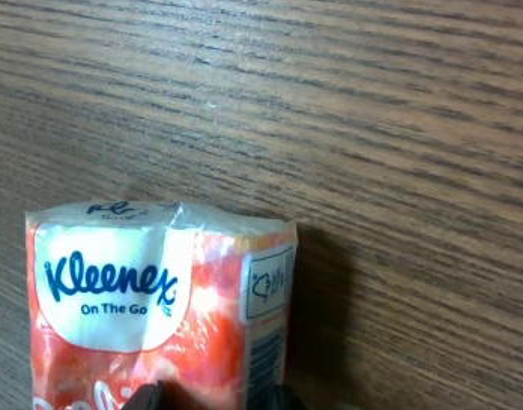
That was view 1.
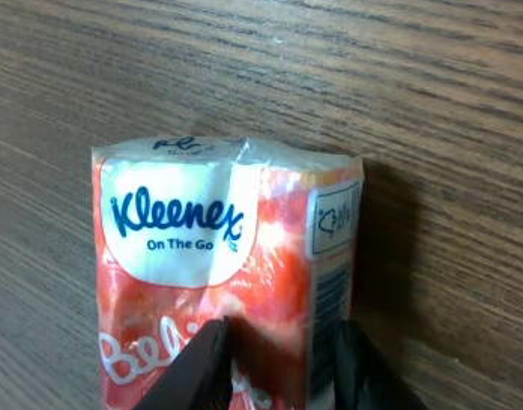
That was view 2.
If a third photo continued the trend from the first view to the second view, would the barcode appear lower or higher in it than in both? Higher.
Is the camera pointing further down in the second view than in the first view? Yes.
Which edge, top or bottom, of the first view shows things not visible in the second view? Top.
